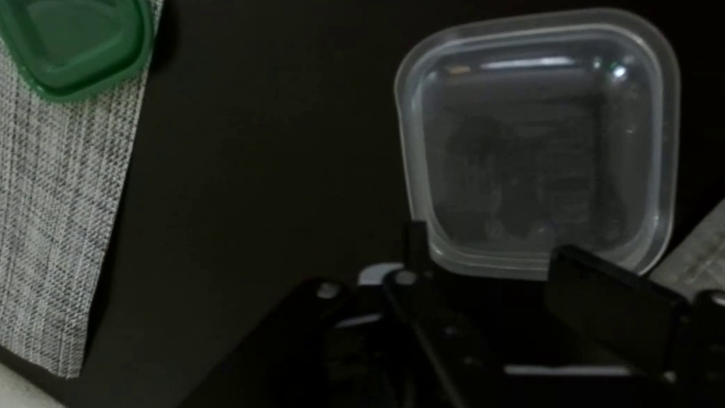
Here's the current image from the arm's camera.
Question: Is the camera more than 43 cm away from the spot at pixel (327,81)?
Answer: No.

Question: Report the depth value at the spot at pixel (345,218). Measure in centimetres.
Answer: 22.3 cm.

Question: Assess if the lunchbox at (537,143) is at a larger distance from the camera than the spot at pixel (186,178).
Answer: No.

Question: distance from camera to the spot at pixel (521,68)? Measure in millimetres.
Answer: 172 mm.

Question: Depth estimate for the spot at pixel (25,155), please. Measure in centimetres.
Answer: 29.5 cm.

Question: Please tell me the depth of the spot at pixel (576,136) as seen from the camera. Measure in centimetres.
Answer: 17.2 cm.

